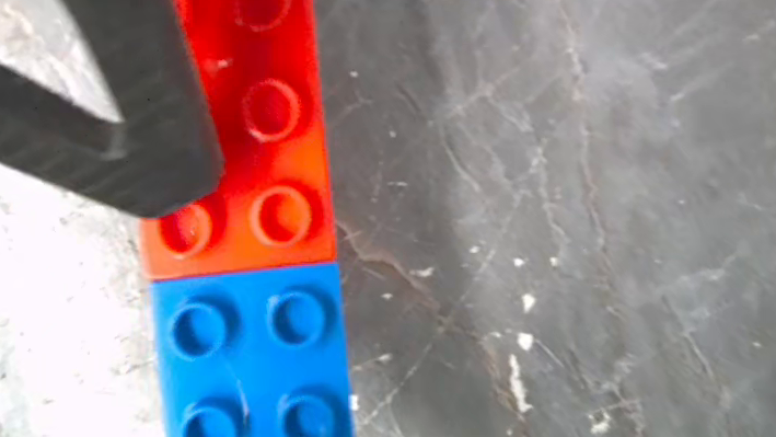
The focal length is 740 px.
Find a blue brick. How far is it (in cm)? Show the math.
Location: (254, 370)
Opposite edges: (167, 428), (350, 409)
Apparent span = sqrt((350 - 167)^2 + (428 - 409)^2) = 184 px
Real span: about 3.0 cm
Depth = focal length * real span / apparent span = 740 * 3.0 / 184 = 12.1 cm
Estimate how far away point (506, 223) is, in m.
0.181
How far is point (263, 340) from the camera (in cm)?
12.0
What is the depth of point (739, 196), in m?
0.183
